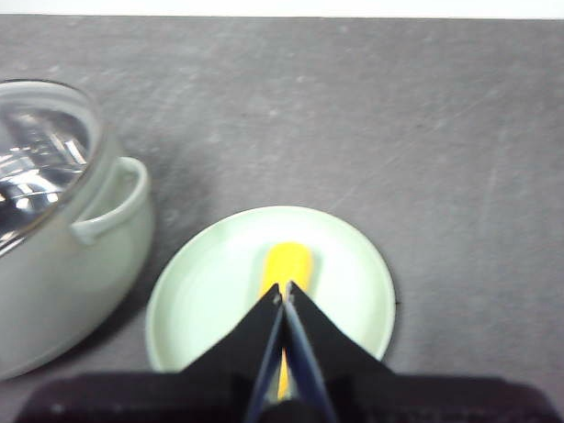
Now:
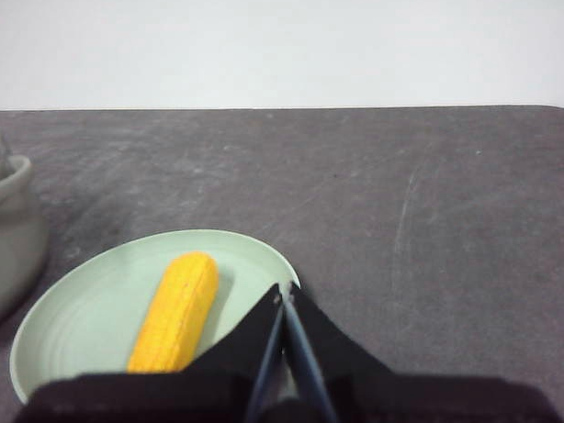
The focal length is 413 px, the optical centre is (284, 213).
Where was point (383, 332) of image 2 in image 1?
[465, 329]
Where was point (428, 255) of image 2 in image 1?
[514, 242]
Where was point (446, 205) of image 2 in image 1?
[539, 175]
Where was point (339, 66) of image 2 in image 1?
out of view
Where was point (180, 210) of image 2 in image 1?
[262, 167]
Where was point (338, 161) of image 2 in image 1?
[422, 105]
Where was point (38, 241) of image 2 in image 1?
[149, 223]
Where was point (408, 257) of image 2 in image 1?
[493, 243]
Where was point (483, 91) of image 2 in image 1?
out of view
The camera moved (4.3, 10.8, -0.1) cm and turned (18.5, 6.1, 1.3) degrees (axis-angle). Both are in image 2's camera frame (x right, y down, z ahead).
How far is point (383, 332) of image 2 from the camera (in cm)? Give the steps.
In image 1: (465, 329)
Lens distortion: small
Corrected for the turn = (465, 329) rotated by (-18.5, -6.1, -1.3) degrees = (442, 480)
Disparity in y = 480 - 332 = 148 px
Pixels from centre = 480 - 213 = 267 px
Depth = (focal length × move down - pixels from centre × move ahead) / disparity = (413 × 10.8 - 267 × (-0.1)) / 148 = (4460.4 - (-26.7)) / 148 = 4487.1 / 148 = 30.3 cm
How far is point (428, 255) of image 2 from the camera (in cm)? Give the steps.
In image 1: (514, 242)
Lens distortion: small
Corrected for the turn = (514, 242) rotated by (-18.5, -6.1, -1.3) degrees = (476, 374)
Disparity in y = 374 - 255 = 119 px
Pixels from centre = 374 - 213 = 161 px
Depth = (focal length × move down - pixels from centre × move ahead) / disparity = (413 × 10.8 - 161 × (-0.1)) / 119 = (4460.4 - (-16.1)) / 119 = 4476.5 / 119 = 37.6 cm
